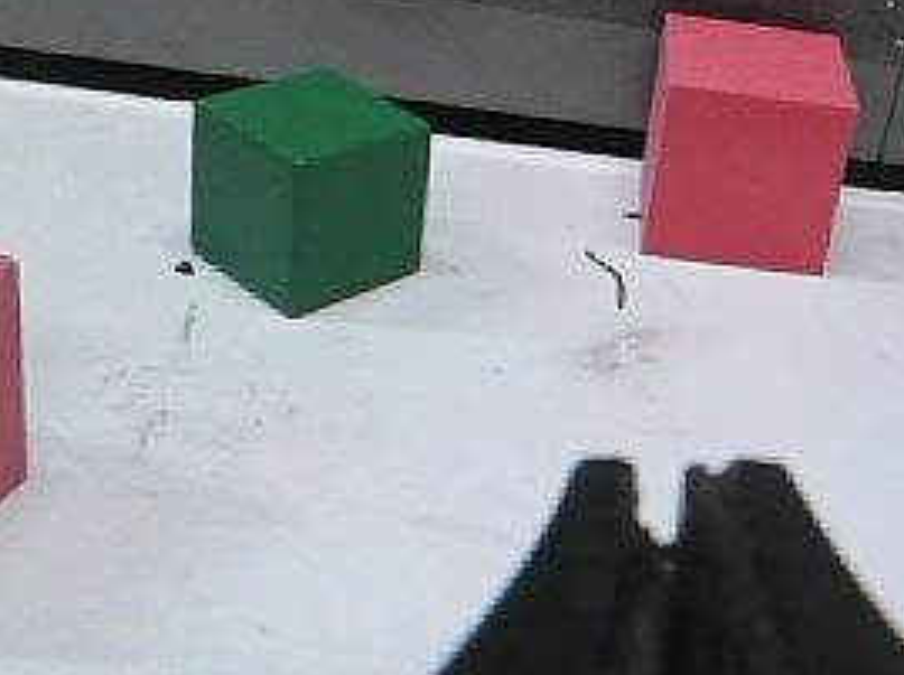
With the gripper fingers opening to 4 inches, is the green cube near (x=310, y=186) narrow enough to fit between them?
yes

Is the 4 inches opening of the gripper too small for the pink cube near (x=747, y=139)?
no

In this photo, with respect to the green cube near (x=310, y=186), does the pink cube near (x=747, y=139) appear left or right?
right

